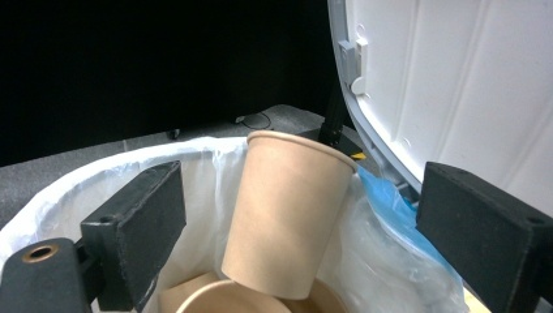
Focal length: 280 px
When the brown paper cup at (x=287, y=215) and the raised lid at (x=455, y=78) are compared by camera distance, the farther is the brown paper cup.
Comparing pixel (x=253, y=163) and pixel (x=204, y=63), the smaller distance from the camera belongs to pixel (x=253, y=163).
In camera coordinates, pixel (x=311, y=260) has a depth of 158 millimeters.
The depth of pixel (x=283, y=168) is 151 millimeters.
